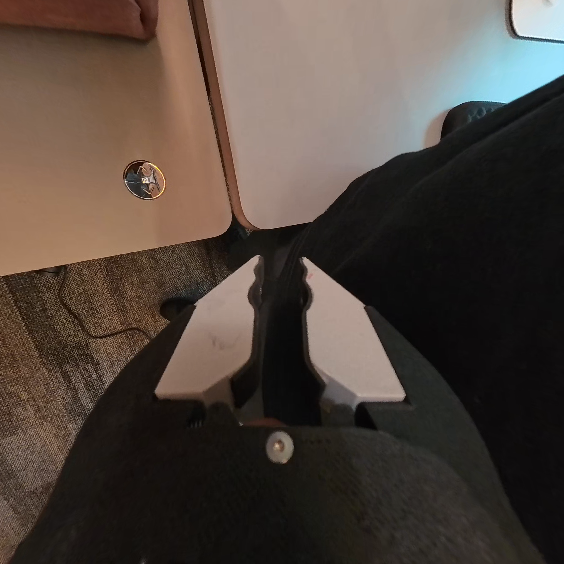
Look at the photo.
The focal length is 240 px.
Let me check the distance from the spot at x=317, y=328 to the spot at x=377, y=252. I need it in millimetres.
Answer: 89
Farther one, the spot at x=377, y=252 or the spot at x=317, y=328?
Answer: spot at x=377, y=252
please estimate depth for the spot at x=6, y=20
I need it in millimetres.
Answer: 155
